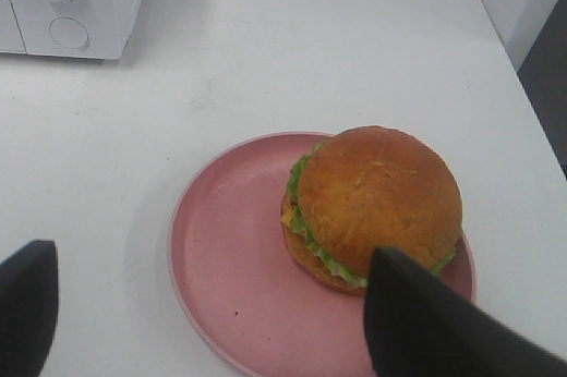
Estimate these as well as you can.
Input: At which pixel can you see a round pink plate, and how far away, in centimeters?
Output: [218, 280], 38.0 cm
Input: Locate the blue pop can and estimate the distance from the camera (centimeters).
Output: I don't see a blue pop can.
